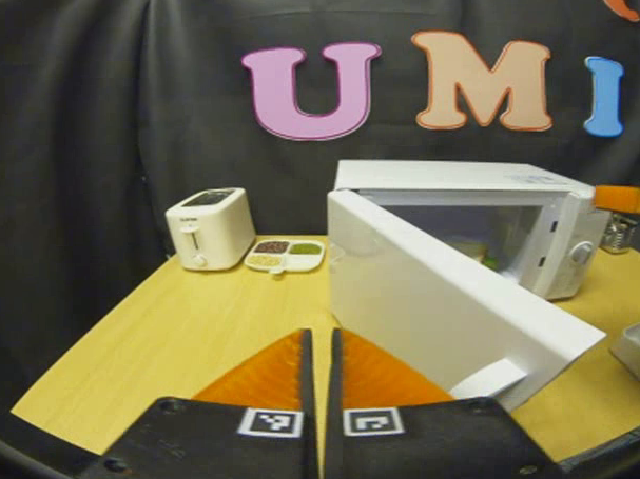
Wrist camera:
Give me the depth of the microwave oven at (485, 221). Reply in plain English. -> Its depth is about 57.4cm.
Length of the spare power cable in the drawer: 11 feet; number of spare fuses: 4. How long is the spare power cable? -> The spare power cable is 11 feet long.
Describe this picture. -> A gripper with orange and black fingers faces a wooden table holding a white toaster, a small divided dish and an open white microwave, with big letters hung on a dark curtain behind.
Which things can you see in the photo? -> I can see a toaster, a microwave with its door open, a divided dish of food, a wooden table, large colourful letters on a dark curtain, and the gripper's fingers.
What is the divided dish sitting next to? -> The divided dish is on the table, next to the toaster.
Camera distance of the wooden table at (177, 331)? Reply in plain English. -> Close to 46.1cm.
Kindly provide the distance between the wooden table at (177, 331) and the microwave oven at (485, 221). Reply in plain English. -> About 56.8cm apart.
